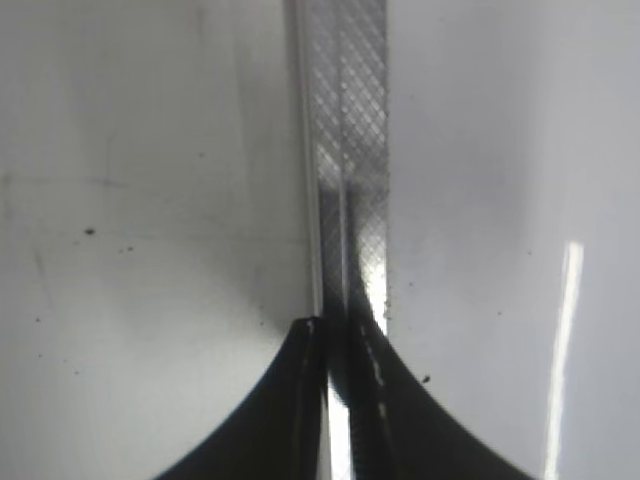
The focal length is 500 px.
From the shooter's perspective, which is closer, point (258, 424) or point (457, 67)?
point (258, 424)

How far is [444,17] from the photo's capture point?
105 millimetres

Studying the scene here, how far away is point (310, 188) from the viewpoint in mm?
113

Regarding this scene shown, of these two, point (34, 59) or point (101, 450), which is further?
point (101, 450)

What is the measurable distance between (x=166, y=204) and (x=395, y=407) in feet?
0.213

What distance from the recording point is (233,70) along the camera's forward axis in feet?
0.340

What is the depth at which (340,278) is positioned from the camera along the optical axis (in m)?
0.114

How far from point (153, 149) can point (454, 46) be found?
0.223 ft

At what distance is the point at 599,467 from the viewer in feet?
0.511

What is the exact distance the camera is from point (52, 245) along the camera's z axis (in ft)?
0.364

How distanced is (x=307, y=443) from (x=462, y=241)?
0.065m

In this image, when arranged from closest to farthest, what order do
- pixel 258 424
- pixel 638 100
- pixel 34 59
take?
pixel 258 424 < pixel 34 59 < pixel 638 100

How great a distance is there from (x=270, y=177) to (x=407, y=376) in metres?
0.051

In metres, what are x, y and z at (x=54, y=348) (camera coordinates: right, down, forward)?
(-0.062, 0.025, 0.119)

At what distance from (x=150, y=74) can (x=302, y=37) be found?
32 mm

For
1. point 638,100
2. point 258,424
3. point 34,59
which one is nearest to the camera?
point 258,424

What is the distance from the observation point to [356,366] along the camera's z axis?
0.095 metres

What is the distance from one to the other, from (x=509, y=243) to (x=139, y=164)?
3.46 inches

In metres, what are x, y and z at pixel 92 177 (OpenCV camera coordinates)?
(-0.048, -0.013, 0.107)

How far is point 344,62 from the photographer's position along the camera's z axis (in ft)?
0.342

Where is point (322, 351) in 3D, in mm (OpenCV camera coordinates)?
(0, 24, 110)

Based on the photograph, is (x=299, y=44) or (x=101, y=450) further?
(x=101, y=450)

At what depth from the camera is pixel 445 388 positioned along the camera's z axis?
13.7 centimetres
